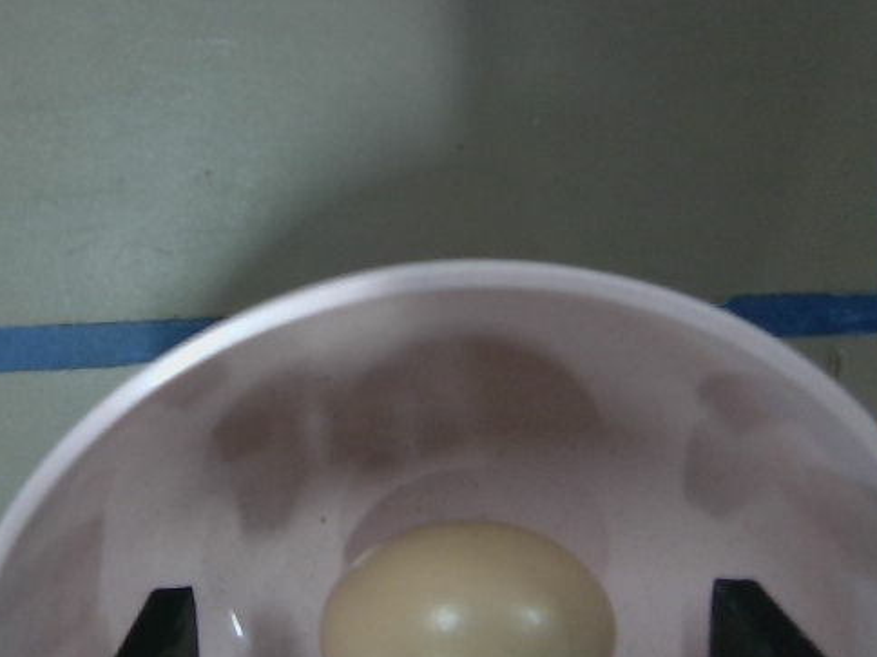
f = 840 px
<question>How far is the egg from where the picture was taken?</question>
<answer>15 centimeters</answer>
